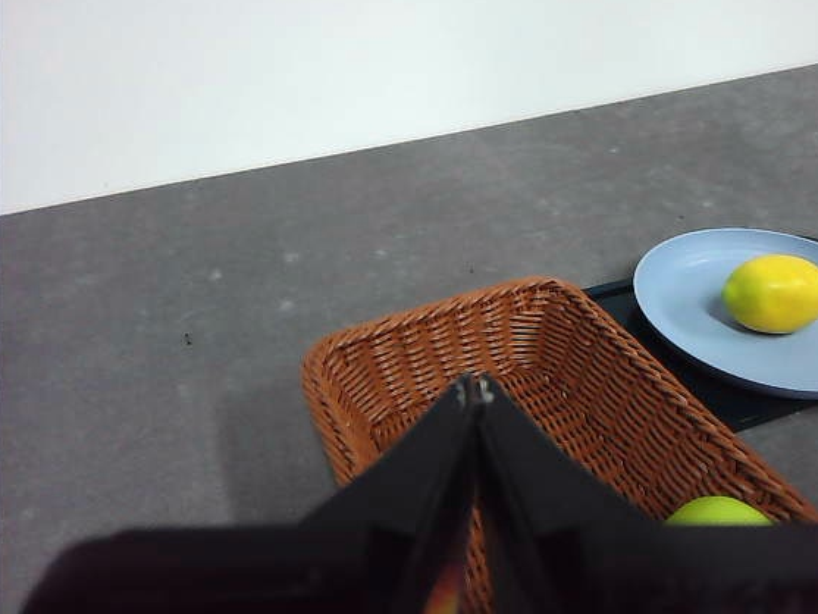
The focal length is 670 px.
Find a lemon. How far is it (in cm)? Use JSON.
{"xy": [779, 291], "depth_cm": 47.9}
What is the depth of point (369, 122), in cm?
79.0
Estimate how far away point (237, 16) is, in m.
0.675
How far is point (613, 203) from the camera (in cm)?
69.0
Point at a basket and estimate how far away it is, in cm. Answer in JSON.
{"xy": [551, 351], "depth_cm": 46.7}
